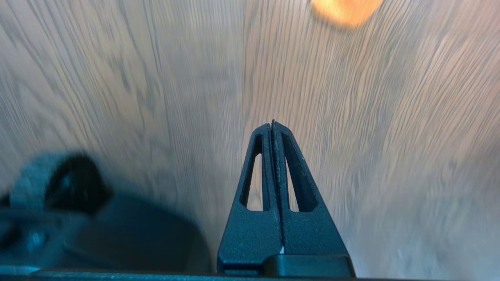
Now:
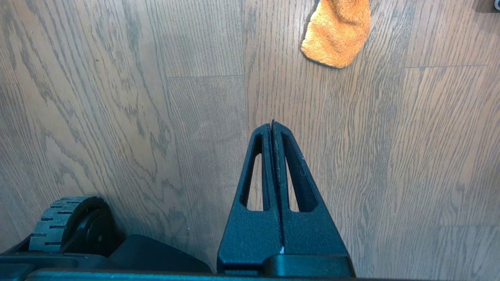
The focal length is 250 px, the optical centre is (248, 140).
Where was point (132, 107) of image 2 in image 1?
[116, 57]
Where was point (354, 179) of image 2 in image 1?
[349, 149]
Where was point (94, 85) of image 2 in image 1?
[71, 28]
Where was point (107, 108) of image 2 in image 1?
[87, 56]
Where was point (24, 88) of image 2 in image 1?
out of view
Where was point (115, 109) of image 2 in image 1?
[97, 58]
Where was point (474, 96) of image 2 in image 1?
[489, 71]
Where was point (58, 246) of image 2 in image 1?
[41, 202]
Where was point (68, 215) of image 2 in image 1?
[50, 171]
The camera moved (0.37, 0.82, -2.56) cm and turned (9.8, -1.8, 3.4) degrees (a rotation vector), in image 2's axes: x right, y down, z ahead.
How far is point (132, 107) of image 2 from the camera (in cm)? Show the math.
Match in image 1: (116, 57)
Lens distortion: small
With the camera's turn undone = (116, 57) rotated by (-9.8, 1.8, -3.4) degrees = (127, 110)
Parallax in x = 127 - 132 = -5 px, too small to triangulate
Depth: about 42.4 cm
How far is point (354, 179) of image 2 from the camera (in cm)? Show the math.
Match in image 1: (349, 149)
Lens distortion: small
With the camera's turn undone = (349, 149) rotated by (-9.8, 1.8, -3.4) degrees = (362, 186)
Parallax in x = 362 - 354 = 8 px, too small to triangulate
Depth: about 46.7 cm
